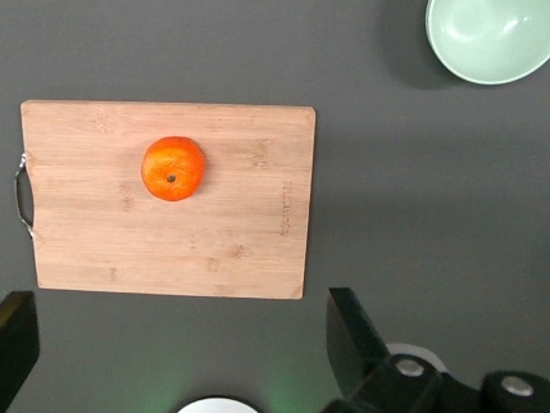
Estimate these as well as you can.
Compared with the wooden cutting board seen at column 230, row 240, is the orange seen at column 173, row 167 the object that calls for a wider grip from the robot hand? no
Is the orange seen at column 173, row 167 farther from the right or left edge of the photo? right
